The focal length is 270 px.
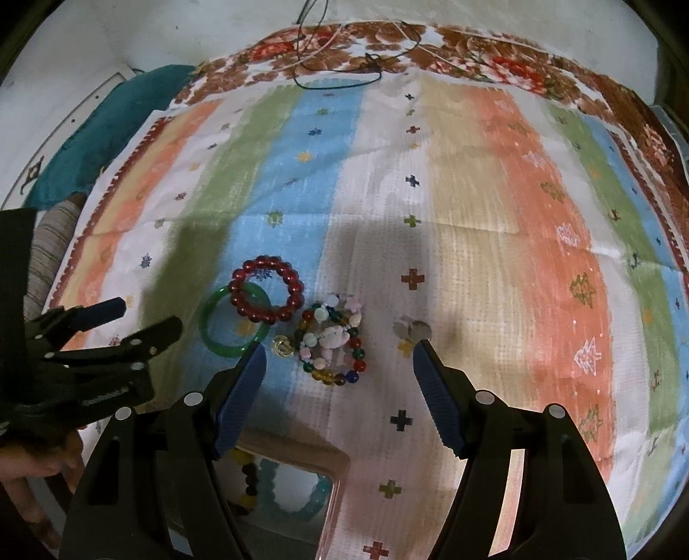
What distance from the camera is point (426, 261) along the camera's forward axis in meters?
0.225

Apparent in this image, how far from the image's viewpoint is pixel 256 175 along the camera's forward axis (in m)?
0.318

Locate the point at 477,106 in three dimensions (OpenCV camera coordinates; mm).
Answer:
(233, -305, 344)

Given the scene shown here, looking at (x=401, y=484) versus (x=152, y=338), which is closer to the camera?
(x=152, y=338)

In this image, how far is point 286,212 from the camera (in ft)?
0.901

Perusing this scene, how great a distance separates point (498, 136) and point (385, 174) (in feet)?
0.694

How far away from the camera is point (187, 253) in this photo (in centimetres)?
27.6

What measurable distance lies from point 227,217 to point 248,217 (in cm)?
3.2

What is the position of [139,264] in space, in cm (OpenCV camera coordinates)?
(-27.7, -2.3, 28.1)

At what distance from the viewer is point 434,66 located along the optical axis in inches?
16.76

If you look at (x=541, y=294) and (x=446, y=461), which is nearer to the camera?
(x=446, y=461)

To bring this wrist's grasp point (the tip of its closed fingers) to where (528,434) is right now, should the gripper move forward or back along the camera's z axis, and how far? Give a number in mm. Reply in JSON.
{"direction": "back", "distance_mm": 69}

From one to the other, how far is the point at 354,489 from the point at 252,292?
0.192 metres

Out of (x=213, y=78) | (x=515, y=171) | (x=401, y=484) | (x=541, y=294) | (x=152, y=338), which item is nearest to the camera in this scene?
(x=152, y=338)

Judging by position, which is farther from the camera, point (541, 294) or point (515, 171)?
point (515, 171)

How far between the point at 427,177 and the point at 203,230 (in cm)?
27.2

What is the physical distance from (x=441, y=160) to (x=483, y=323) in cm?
20.0

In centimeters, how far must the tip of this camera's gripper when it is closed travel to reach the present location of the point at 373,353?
7.5

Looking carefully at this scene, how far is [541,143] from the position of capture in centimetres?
29.2

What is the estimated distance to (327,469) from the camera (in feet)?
0.376

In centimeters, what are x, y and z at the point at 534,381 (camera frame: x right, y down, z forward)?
(15.8, 8.3, 16.6)

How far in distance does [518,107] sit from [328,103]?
36.0 cm

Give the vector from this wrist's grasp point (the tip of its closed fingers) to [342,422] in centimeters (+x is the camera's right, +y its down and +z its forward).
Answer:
(-0.2, 6.9, 5.0)

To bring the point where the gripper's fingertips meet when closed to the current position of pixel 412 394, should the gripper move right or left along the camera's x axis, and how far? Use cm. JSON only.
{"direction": "right", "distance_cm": 5.0}

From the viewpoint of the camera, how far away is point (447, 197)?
0.254m

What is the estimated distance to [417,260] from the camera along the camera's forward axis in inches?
8.94

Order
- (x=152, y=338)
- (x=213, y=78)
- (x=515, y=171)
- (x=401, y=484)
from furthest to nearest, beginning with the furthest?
(x=213, y=78), (x=515, y=171), (x=401, y=484), (x=152, y=338)
